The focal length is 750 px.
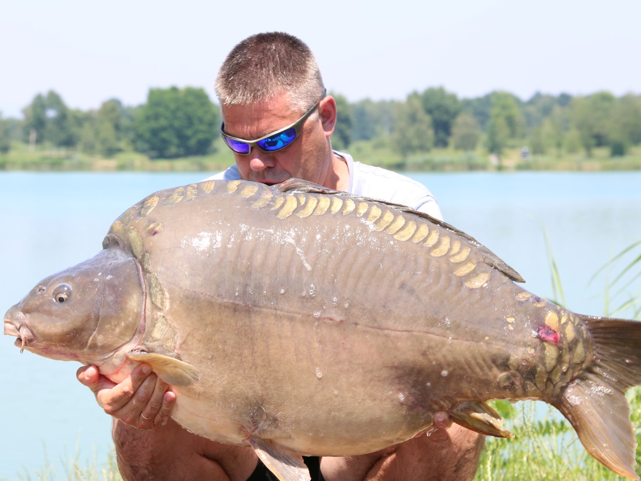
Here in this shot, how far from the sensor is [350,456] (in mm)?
2548

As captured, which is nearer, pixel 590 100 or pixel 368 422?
pixel 368 422

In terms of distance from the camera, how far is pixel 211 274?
1.82 m

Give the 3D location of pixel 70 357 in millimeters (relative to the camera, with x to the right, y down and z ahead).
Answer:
(-630, 296, 1898)

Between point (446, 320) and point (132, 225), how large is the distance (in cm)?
82

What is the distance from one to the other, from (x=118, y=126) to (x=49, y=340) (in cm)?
5336

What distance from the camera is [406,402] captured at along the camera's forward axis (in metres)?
1.88

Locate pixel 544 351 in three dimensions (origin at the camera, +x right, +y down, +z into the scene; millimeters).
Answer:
(529, 262, 1785)

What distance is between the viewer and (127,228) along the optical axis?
1910 millimetres

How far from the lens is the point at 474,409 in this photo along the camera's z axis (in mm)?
1906

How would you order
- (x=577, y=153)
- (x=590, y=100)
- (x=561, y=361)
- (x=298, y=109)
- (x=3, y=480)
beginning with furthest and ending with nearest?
(x=590, y=100) > (x=577, y=153) > (x=3, y=480) > (x=298, y=109) > (x=561, y=361)

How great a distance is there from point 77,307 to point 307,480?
719mm

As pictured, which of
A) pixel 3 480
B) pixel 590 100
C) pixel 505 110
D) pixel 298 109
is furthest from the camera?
pixel 505 110

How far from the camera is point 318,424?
1.87m

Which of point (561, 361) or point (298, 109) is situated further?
point (298, 109)

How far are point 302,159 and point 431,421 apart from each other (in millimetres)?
1171

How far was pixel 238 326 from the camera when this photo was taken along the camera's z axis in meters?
1.81

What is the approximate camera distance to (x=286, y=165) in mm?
2727

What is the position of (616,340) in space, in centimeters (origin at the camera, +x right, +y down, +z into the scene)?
(71, 24, 181)

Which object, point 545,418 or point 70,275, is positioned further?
point 545,418

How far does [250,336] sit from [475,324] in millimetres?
541

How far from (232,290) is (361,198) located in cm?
42

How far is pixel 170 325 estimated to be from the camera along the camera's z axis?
1.80m
